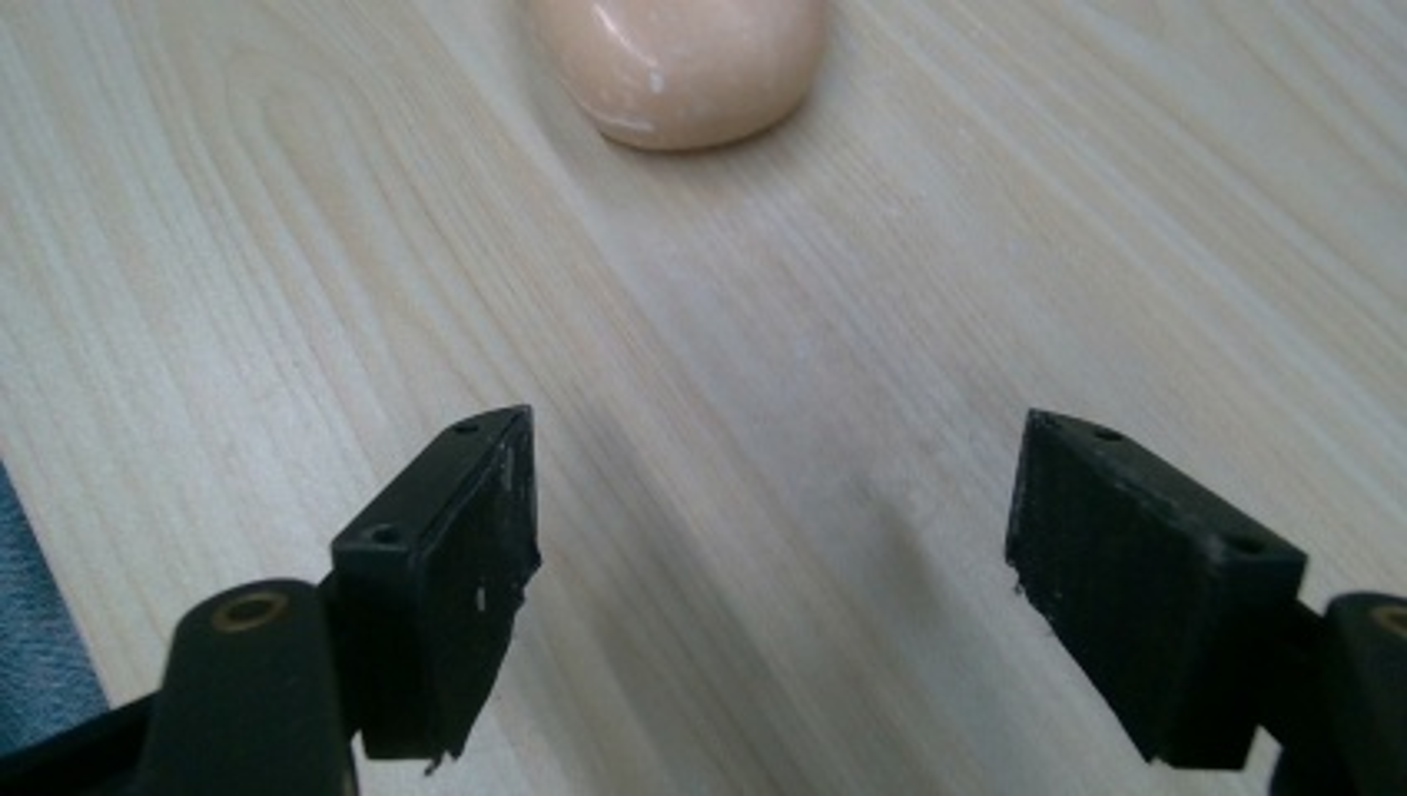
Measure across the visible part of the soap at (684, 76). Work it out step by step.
True span ~ 4.8 cm
Opposite edges: (565, 76), (814, 76)
Apparent span = 814 - 565 = 249 px
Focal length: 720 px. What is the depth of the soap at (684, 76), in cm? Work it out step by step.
Distance = focal length * true span / apparent span = 720 * 4.8 / 249 = 13.9 cm
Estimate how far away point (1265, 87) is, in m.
0.151
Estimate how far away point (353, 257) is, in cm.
13.9
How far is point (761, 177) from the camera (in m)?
0.145
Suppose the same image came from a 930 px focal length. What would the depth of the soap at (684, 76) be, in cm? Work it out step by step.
Distance = focal length * true span / apparent span = 930 * 4.8 / 249 = 17.9 cm
